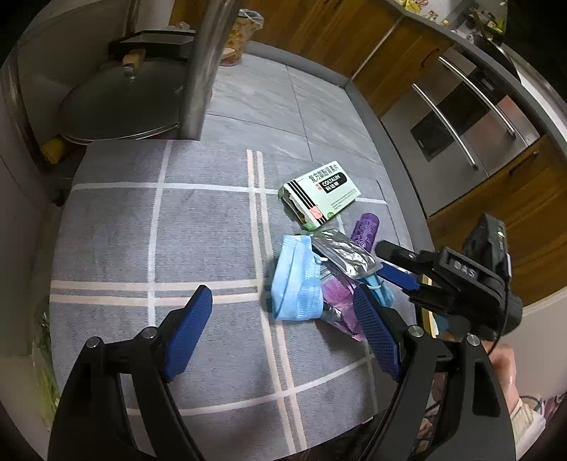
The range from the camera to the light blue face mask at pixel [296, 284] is 20.2 cm.
